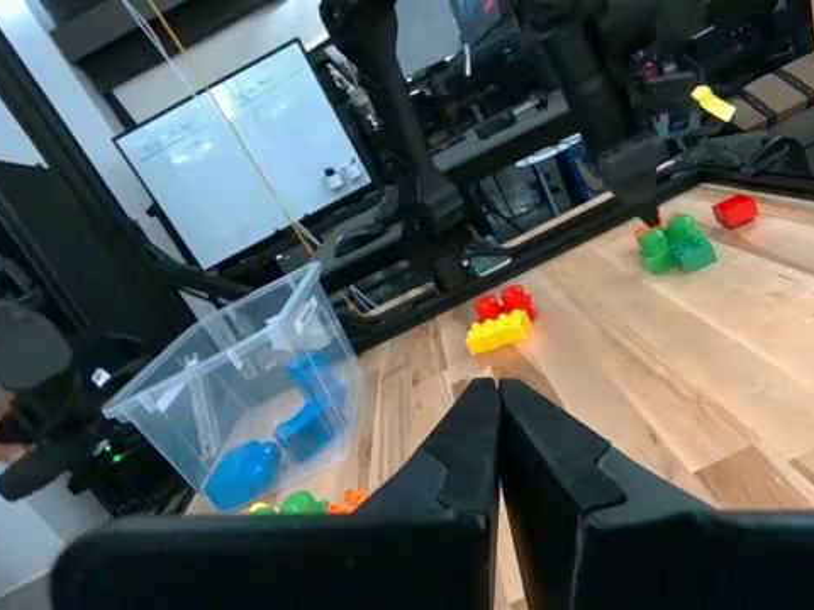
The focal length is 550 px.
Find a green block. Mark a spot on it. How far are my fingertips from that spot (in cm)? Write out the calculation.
Where the fingertips would meet: at (502, 399), depth ≈ 10.9 cm
Green block: at (694, 253), depth ≈ 53.1 cm
Forward = object depth − fingertip depth = 53.1 − 10.9 = 42.2 cm
Right of the fingertips ≈ 22.6 cm
Down from the fingertips ≈ -6.9 cm
Total distance = √(forward² + right² + down²) = √(42.2² + 22.6² + (-6.9)²) = 48.4 cm
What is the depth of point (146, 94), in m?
3.353
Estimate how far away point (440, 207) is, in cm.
71.2
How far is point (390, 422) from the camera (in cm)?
54.3
